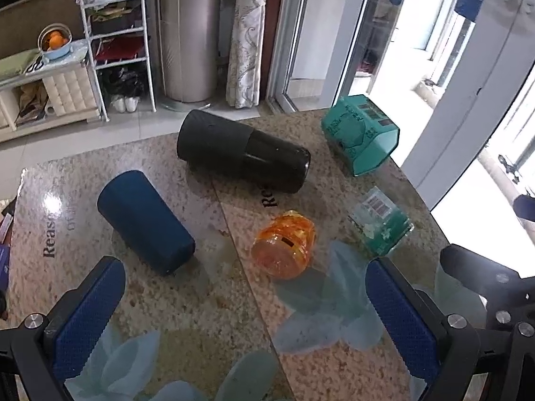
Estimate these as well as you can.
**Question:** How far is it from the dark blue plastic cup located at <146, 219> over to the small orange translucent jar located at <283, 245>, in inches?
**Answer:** It's about 5.8in.

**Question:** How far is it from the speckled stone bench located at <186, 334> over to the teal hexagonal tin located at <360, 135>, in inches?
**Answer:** It's about 13.5in.

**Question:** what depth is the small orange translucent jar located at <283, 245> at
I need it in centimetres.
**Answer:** That's 28.6cm.

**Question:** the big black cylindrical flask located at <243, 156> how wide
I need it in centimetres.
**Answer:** I'd say 7.1cm.

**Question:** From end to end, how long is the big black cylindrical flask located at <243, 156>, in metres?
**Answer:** I'd say 0.177m.

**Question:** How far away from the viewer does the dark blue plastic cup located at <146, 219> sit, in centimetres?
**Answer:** It's 29.3cm away.

